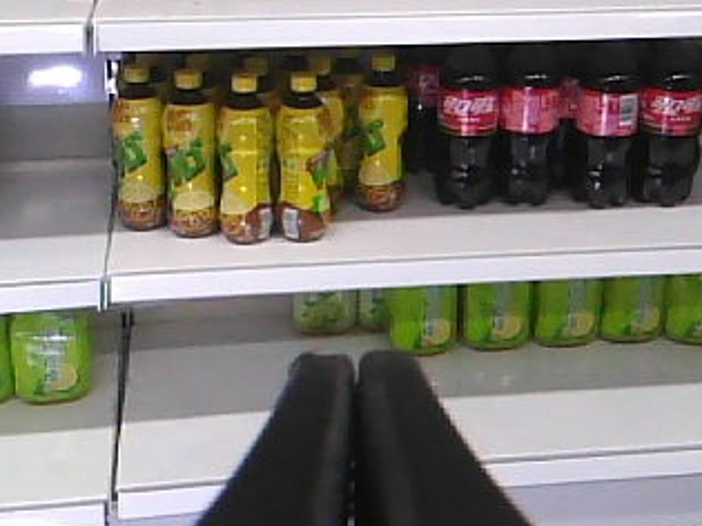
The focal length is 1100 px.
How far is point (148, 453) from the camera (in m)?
1.365
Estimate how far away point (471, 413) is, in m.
1.445
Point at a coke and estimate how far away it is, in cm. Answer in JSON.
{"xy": [471, 65], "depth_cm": 138.5}
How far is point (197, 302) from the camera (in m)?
1.690
